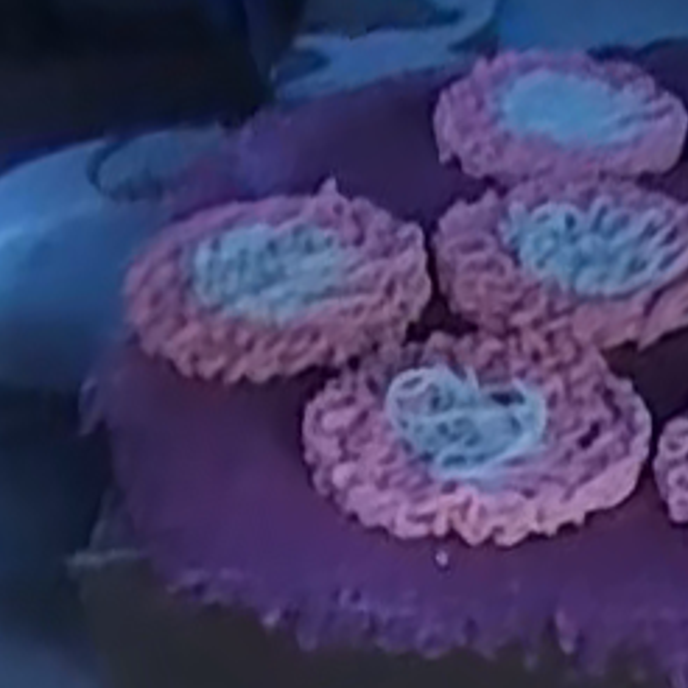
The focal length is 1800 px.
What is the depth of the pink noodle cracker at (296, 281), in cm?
47.2
